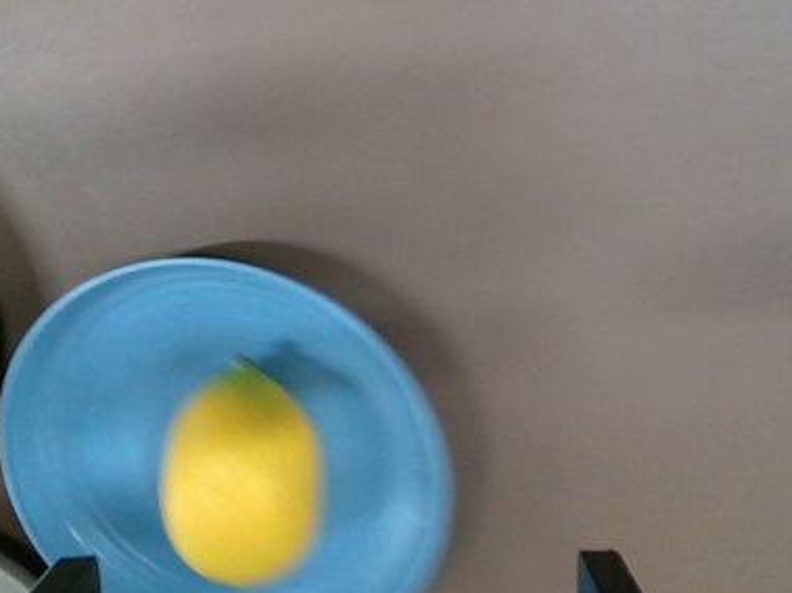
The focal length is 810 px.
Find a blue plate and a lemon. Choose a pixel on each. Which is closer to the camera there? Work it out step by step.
Blue plate: pixel (109, 362), depth ≈ 36.0 cm
Lemon: pixel (239, 477), depth ≈ 31.4 cm
Compare the depths: 31.4 < 36.0
Closer: lemon
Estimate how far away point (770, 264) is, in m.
0.310
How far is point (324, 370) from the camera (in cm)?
34.3
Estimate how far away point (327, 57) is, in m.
0.313
